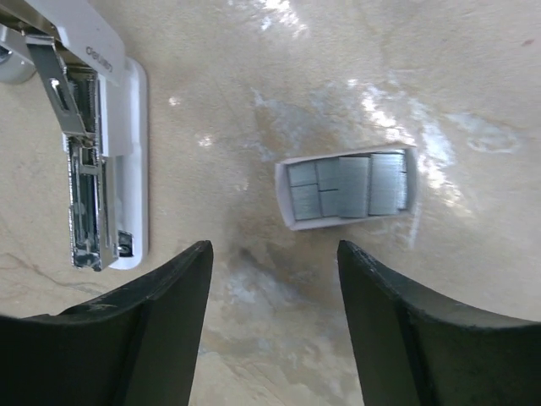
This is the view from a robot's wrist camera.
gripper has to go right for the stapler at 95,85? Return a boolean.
false

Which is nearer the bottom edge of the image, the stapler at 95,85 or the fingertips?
the fingertips

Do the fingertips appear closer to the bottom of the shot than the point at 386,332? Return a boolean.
false

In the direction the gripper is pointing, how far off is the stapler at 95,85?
~3.9 centimeters

